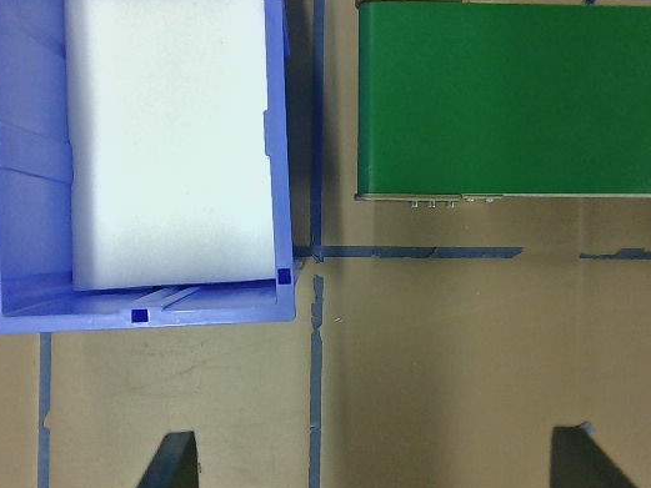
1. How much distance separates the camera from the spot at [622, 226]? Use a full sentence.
From where the picture was taken, the spot at [622, 226] is about 51.1 cm away.
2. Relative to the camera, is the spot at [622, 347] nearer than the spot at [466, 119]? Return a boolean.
False
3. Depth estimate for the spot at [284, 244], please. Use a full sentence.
The distance between the lens and the spot at [284, 244] is 37.7 cm.
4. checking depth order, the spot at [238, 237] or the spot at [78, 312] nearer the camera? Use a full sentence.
For the spot at [238, 237] versus the spot at [78, 312], closer to the camera is the spot at [78, 312].
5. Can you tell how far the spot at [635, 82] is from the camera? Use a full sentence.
As far as I can tell, the spot at [635, 82] is 43.6 cm from the camera.
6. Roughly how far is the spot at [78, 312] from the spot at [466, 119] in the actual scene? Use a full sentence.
The Euclidean distance from the spot at [78, 312] to the spot at [466, 119] measures 30.8 cm.
